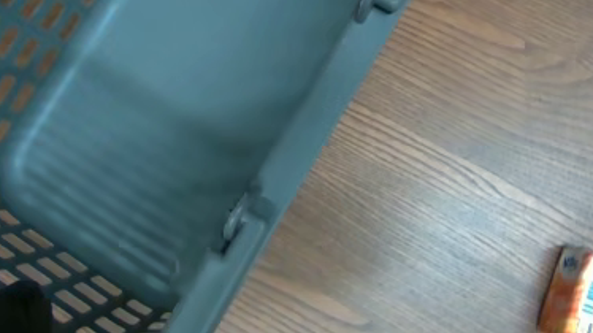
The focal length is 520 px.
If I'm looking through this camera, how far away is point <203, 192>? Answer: 44.9 centimeters
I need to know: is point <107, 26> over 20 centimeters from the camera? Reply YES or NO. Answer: YES
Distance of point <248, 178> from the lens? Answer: 44.6 centimeters
